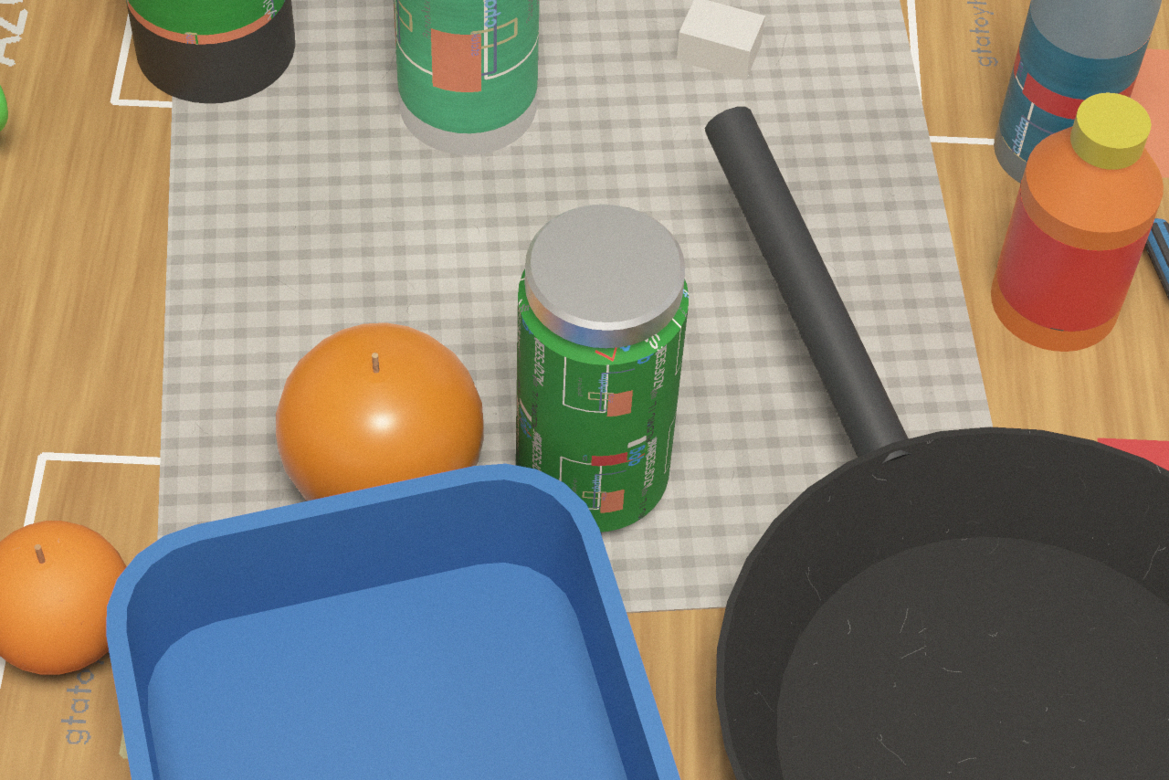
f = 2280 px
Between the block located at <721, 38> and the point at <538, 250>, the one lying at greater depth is the block located at <721, 38>.
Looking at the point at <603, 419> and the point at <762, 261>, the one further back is the point at <762, 261>.
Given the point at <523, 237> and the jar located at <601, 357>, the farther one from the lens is the point at <523, 237>.
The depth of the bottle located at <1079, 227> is 93.8cm.
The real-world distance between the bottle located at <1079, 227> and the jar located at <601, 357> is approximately 22.7cm.
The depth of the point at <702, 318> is 100.8cm.
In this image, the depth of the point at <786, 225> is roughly 95.6cm.
